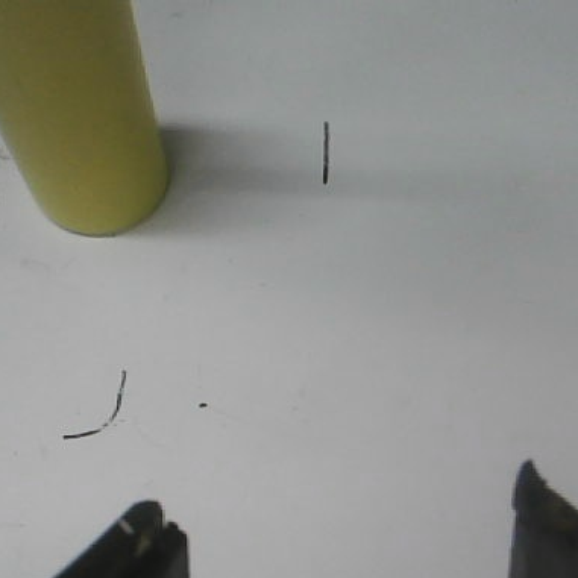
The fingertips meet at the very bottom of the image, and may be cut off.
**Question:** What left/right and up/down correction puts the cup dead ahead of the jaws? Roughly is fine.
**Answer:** 10 cm to the left and 7 cm up

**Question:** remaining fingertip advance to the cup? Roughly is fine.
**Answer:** 17 cm

